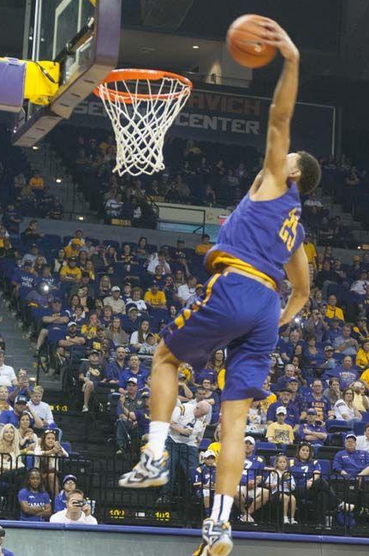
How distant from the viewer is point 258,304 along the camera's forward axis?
5857 millimetres

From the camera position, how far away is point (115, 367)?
17893mm

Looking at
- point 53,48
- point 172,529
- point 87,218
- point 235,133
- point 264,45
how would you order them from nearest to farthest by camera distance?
point 264,45, point 53,48, point 172,529, point 87,218, point 235,133

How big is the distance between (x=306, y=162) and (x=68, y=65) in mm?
3432

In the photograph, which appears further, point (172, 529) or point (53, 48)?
point (172, 529)

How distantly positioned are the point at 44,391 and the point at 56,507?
17.0ft

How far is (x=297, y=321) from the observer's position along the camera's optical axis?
2164 centimetres

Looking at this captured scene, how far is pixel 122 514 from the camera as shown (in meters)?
14.4

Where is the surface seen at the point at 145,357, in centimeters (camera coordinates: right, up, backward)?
(-62, -126, -1814)

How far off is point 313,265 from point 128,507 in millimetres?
12494

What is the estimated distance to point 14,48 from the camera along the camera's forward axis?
3186 centimetres

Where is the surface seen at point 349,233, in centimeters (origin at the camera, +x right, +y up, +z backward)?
(431, 116, -2980)

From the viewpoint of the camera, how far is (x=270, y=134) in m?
5.80

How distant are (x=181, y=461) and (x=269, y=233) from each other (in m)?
9.02

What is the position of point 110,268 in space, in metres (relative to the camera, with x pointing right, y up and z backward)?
(-1.46, 0.19, -22.73)

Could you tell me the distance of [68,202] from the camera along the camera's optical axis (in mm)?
28574

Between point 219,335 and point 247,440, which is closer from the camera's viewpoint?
point 219,335

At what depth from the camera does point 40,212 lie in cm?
2656

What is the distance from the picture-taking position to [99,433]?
17170mm

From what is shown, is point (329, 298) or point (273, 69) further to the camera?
point (273, 69)

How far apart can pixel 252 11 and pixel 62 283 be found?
13717 millimetres

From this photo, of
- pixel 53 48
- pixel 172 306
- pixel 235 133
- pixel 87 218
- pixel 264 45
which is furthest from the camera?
pixel 235 133

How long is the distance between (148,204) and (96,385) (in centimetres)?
1115
